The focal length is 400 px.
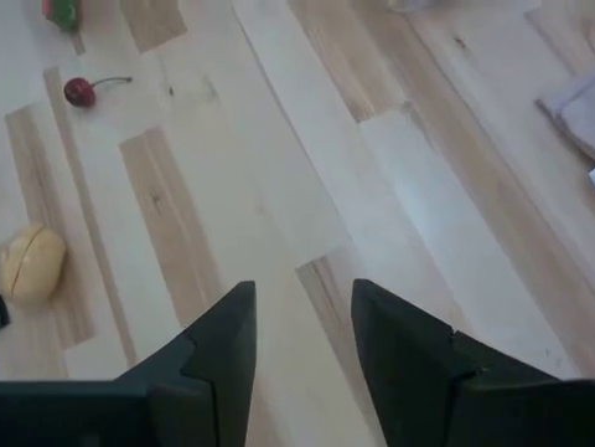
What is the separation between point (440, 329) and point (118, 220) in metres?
0.278

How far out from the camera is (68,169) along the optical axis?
313 millimetres

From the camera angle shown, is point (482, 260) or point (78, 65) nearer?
point (482, 260)

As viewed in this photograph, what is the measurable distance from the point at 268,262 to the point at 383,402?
0.203 metres

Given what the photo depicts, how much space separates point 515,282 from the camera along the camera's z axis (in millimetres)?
274

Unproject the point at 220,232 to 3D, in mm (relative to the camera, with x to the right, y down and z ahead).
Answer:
(-57, 7, 293)

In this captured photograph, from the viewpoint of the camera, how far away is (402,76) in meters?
0.319

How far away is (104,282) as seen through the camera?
0.287 metres

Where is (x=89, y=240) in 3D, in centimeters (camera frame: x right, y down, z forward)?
(-15.9, 1.3, 29.7)

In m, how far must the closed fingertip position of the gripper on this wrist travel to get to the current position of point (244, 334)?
0.033

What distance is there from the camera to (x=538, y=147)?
0.979 feet

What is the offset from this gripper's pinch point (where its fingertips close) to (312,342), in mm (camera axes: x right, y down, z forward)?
(8, 60, 160)

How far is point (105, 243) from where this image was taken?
29.5cm

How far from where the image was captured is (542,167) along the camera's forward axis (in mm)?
294

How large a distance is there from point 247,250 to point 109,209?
115 mm

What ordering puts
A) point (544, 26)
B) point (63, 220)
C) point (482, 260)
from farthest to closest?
1. point (544, 26)
2. point (63, 220)
3. point (482, 260)

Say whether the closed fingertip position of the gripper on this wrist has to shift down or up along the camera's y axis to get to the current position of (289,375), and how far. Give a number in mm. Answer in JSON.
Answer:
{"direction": "down", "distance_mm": 81}

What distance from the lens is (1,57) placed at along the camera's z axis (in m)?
0.348

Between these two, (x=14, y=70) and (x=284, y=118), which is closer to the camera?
(x=284, y=118)

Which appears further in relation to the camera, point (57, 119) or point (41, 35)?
point (41, 35)

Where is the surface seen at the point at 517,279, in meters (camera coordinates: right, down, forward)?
(0.144, 0.037, 0.274)

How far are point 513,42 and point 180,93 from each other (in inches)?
10.44

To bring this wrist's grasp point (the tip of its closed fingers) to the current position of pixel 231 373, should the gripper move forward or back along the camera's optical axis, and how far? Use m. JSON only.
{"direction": "back", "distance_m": 0.042}

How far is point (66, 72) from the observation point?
1.113 feet

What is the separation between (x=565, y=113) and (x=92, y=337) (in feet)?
1.215

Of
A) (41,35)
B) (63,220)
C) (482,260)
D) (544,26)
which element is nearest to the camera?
(482,260)
